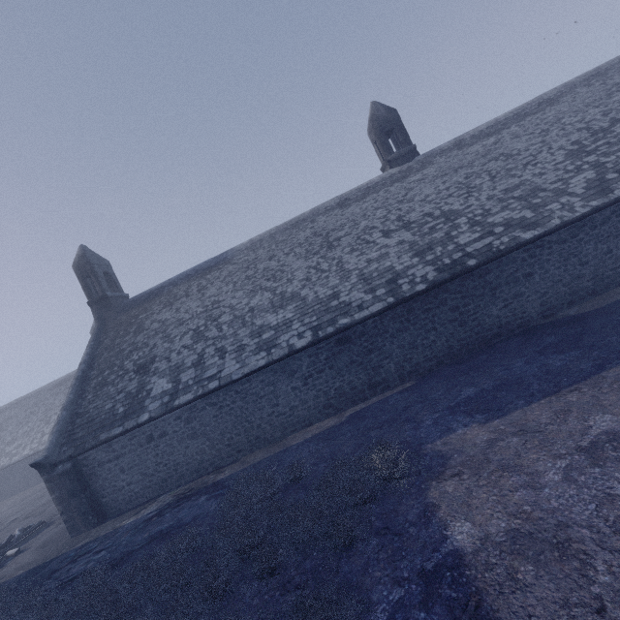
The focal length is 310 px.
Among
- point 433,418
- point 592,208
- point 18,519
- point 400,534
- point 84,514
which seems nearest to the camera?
point 400,534

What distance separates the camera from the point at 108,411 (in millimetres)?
12859

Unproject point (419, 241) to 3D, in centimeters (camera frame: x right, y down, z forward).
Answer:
(455, -283, 1284)

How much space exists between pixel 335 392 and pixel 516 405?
5955mm

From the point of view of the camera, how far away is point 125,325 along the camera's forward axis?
16.7 m

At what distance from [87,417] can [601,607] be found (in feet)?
52.2

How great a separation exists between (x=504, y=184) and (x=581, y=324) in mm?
7104

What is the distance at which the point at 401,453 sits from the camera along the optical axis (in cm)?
669

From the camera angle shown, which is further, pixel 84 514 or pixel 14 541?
pixel 14 541

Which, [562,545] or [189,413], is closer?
[562,545]

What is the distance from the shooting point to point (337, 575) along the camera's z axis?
4957 mm

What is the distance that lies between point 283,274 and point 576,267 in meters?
11.4

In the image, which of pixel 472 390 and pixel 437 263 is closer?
pixel 472 390

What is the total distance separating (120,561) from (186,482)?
3.47 m

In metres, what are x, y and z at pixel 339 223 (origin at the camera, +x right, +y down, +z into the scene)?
(1.53, -4.50, 16.09)

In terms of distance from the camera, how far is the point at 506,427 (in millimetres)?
6523

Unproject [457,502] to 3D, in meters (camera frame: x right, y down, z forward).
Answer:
(2.51, 3.26, 5.26)

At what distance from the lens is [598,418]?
562cm

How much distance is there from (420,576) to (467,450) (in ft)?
9.13

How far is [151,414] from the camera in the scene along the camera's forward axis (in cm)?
1189

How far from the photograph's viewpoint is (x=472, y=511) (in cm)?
497

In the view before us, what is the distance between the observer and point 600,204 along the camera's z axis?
1080cm

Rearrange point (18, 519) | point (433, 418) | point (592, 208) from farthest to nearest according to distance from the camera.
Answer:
point (18, 519) > point (592, 208) > point (433, 418)
